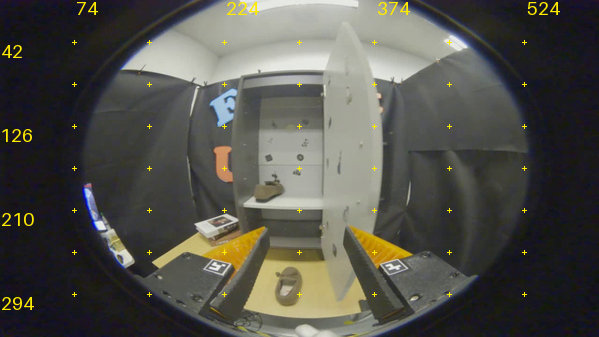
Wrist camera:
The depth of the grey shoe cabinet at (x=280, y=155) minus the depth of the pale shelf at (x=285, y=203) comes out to 18.3 centimetres.
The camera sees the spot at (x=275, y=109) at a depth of 80.9 centimetres.
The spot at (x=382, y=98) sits 95.8 centimetres from the camera.
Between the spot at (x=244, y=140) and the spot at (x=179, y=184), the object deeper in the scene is the spot at (x=179, y=184).
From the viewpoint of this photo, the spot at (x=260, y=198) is 61.8 centimetres away.
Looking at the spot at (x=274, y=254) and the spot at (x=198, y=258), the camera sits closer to the spot at (x=198, y=258).
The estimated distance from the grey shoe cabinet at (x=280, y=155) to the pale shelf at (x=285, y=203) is 32.1 centimetres.
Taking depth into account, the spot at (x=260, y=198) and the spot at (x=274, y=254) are 36.9 centimetres apart.
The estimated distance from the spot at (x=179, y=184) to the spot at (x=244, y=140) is 74.6 centimetres.
